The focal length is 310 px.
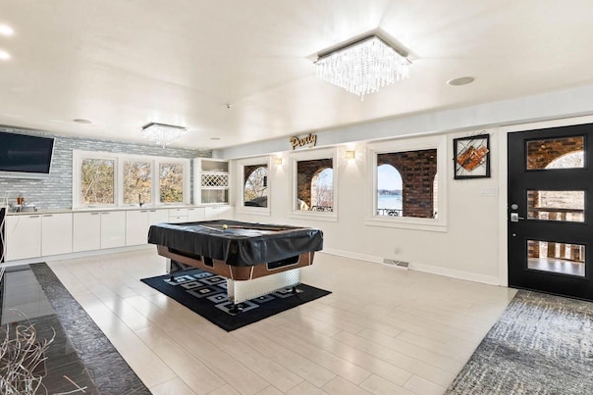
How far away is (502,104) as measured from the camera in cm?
412

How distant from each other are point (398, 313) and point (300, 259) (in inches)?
49.6

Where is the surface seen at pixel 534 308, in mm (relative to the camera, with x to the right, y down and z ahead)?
(2657, 1237, 3548)

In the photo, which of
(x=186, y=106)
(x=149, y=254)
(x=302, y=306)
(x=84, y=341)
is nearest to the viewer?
(x=84, y=341)

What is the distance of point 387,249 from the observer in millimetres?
5636

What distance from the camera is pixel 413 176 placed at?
255 inches

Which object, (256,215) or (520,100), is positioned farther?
(256,215)

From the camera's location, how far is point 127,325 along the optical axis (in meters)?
2.98

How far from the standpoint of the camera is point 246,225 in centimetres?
473

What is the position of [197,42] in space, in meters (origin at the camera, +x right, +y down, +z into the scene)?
(-0.79, -1.24, 2.48)

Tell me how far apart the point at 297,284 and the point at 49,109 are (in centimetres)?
423

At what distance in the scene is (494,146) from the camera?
4455 millimetres

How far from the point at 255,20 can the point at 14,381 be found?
2.30 metres

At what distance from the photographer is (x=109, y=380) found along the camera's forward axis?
83.7 inches

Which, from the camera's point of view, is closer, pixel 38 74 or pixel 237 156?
pixel 38 74

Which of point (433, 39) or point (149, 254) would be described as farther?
point (149, 254)

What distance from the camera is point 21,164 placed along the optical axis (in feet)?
18.1

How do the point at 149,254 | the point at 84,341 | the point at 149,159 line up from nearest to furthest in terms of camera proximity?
the point at 84,341 → the point at 149,254 → the point at 149,159

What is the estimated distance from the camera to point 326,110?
14.9 feet

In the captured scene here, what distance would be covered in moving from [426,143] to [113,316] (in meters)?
4.92

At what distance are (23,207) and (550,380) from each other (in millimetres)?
7535

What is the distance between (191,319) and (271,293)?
3.53 feet

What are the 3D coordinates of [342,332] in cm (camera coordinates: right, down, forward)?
(42, 125, 291)
